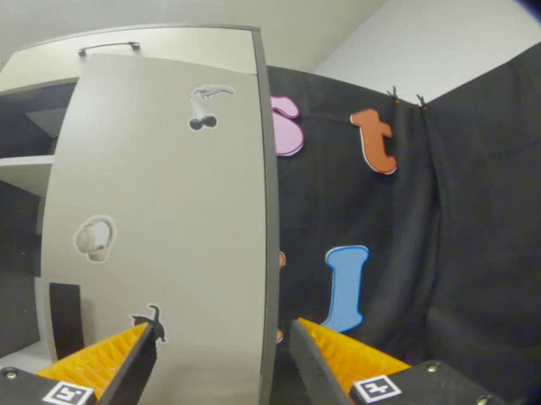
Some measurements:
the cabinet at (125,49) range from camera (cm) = 35.0
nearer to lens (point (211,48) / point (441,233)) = point (211,48)
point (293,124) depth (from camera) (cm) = 79.4
